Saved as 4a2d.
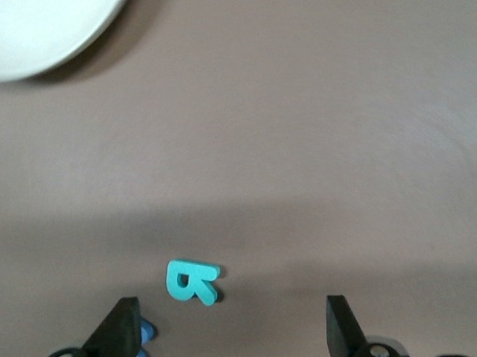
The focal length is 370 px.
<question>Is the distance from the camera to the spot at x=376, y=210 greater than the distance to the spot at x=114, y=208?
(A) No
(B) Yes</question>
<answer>A</answer>
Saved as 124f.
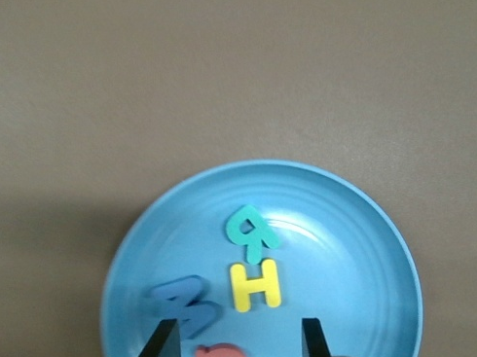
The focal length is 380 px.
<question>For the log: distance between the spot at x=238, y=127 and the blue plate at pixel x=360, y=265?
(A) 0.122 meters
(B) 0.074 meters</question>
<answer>A</answer>
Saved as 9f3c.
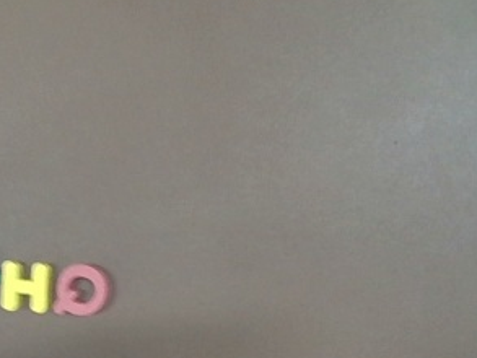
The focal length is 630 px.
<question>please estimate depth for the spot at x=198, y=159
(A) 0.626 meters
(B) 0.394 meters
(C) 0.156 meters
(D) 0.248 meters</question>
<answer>B</answer>
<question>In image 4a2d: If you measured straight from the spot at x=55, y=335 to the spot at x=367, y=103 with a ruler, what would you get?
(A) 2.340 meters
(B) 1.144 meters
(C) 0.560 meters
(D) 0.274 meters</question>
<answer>D</answer>
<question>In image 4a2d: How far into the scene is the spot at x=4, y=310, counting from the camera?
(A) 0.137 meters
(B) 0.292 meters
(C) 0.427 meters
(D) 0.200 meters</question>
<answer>B</answer>
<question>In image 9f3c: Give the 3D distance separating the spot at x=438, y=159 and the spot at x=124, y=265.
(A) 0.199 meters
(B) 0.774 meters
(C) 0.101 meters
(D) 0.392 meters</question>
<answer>A</answer>
